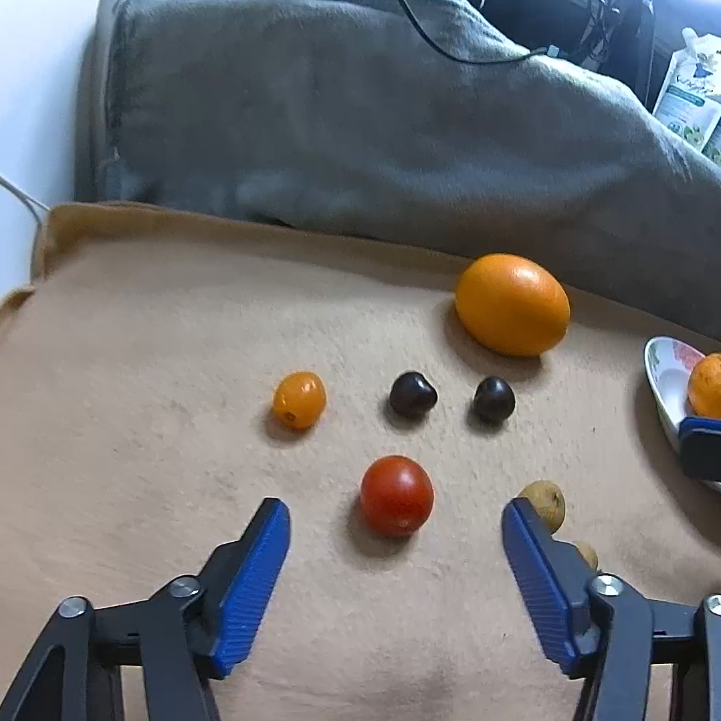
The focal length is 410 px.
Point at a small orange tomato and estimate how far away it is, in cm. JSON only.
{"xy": [298, 404], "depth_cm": 18.1}
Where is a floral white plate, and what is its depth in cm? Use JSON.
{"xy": [670, 360], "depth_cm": 30.2}
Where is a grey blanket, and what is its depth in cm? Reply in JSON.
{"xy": [310, 109], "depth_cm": 22.0}
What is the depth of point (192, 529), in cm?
14.2
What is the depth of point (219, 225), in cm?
25.7
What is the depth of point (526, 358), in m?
0.273
